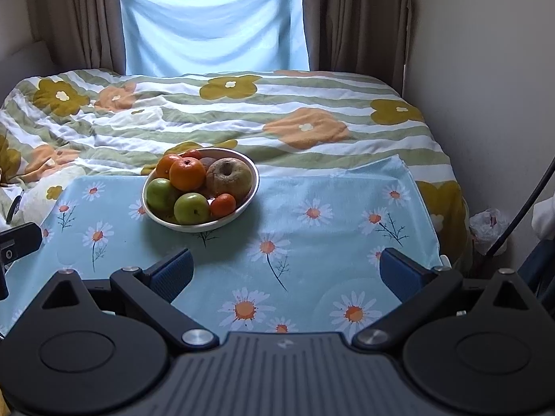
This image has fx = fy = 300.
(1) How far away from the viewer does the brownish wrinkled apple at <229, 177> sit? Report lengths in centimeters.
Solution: about 44.8 cm
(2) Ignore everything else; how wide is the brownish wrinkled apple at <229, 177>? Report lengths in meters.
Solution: about 0.076 m
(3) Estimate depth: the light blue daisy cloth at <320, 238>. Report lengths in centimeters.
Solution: about 43.4 cm
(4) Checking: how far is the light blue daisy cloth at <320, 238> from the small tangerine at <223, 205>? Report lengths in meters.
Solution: about 0.150 m
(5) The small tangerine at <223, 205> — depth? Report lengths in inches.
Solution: about 16.5 in
